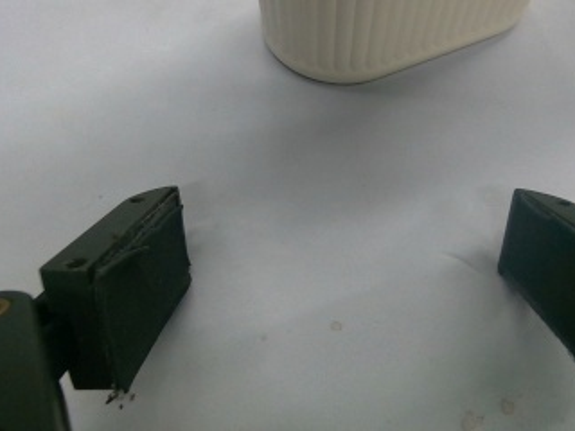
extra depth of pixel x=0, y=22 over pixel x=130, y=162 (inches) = 1.1
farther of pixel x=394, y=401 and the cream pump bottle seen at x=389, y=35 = cream pump bottle seen at x=389, y=35
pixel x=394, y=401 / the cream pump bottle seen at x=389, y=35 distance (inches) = 3.9
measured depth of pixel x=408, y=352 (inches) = 3.6
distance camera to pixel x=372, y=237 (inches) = 4.1
